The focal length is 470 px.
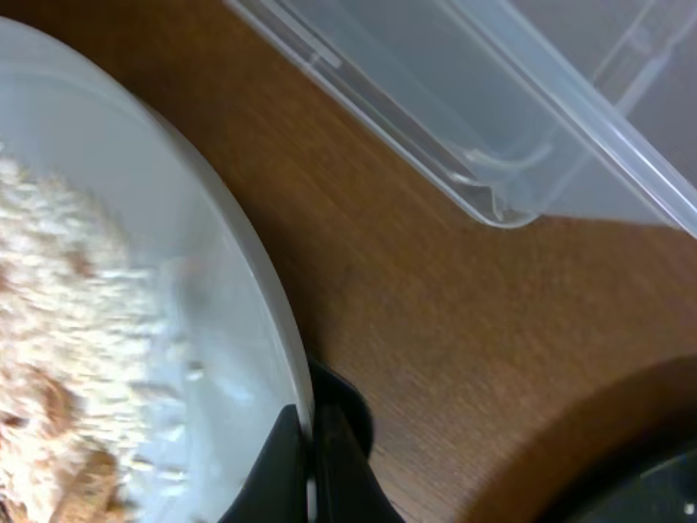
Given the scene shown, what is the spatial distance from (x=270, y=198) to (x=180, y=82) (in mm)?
59

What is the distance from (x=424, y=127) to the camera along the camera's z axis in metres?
0.21

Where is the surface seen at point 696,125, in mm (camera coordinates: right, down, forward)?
(175, -69, 249)

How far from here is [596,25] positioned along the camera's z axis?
22.4cm

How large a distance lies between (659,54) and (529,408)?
7.27 inches

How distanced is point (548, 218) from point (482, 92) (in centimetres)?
6.7

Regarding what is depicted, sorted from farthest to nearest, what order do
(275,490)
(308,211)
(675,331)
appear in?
(675,331), (308,211), (275,490)

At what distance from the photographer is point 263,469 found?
66mm

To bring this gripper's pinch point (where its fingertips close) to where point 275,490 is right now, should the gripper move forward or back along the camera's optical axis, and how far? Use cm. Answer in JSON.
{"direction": "back", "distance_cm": 3.4}

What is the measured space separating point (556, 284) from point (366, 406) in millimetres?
109

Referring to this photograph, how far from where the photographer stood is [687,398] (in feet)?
0.85

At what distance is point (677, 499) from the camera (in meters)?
0.25

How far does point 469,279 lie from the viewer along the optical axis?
223 millimetres

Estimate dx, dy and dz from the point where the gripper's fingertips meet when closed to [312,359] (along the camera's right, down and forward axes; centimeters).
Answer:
(-0.8, 0.9, 11.1)

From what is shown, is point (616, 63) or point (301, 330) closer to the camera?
point (301, 330)

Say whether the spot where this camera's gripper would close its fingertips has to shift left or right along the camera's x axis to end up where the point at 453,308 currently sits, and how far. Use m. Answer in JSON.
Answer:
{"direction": "right", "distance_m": 0.056}

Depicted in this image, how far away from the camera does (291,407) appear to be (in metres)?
0.09

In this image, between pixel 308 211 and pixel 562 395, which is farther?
pixel 562 395

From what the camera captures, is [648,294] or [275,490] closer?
[275,490]

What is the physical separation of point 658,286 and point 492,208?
0.339 ft

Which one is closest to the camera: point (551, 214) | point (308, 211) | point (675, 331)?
point (308, 211)

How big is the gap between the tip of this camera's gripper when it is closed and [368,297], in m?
0.12

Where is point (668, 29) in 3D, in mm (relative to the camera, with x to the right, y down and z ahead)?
(156, -113, 239)

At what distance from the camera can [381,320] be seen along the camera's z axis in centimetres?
21.4

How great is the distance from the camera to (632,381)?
9.85 inches

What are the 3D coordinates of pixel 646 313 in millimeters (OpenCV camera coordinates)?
(151, 26, 249)
